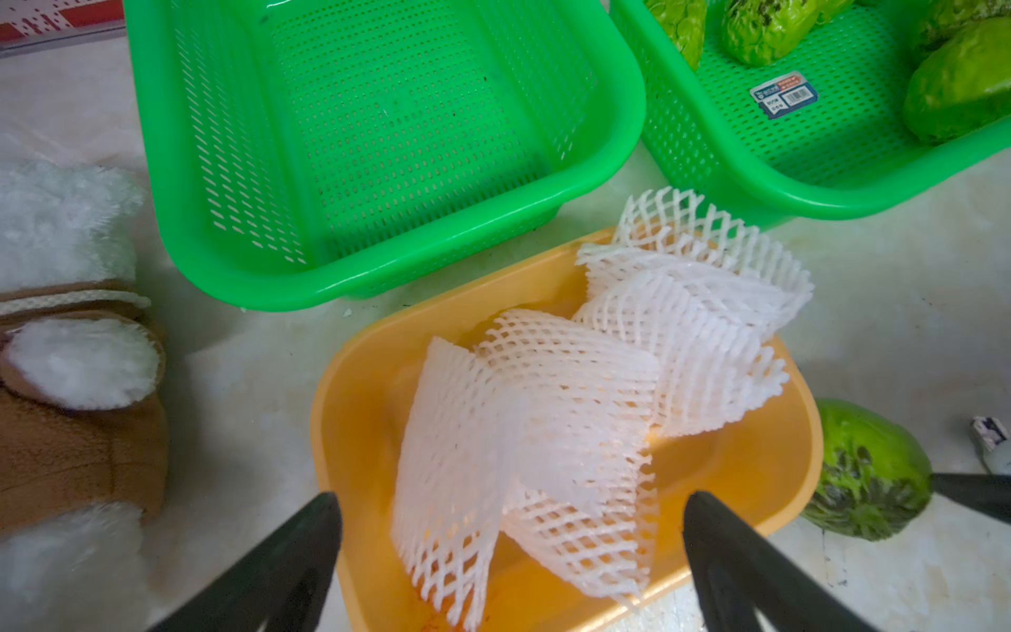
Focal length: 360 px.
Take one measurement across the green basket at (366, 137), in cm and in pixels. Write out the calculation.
True size ≈ 25.3 cm
Edge pixels: (147, 155), (628, 155)
Size in pixels = 628 − 147 = 481 px
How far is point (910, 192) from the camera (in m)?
0.187
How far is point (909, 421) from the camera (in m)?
0.242
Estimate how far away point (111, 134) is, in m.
0.309
